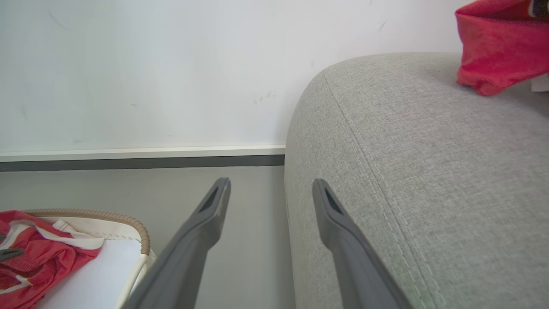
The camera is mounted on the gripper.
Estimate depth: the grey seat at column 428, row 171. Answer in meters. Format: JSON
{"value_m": 0.128}
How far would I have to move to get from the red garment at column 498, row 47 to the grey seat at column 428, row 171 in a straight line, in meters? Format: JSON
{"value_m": 0.113}
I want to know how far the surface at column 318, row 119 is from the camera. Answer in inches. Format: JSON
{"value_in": 9.1}
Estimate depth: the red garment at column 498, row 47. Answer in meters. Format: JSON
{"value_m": 0.140}
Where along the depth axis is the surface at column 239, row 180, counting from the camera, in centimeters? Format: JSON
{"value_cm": 57.1}
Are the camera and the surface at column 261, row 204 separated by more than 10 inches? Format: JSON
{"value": true}
